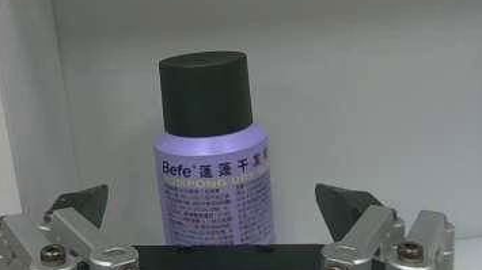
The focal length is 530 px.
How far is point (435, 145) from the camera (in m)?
0.271
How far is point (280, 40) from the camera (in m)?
0.259
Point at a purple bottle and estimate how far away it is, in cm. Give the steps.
Pixel: (212, 149)
Edges: (155, 153), (266, 145)
Size in pixels = √((266 - 155)² + (153 - 145)²) = 111 px
Real size ≈ 4.2 cm
Depth = focal length × real size / size in pixels = 530 × 4.2 / 111 = 20.1 cm
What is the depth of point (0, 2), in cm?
17.5
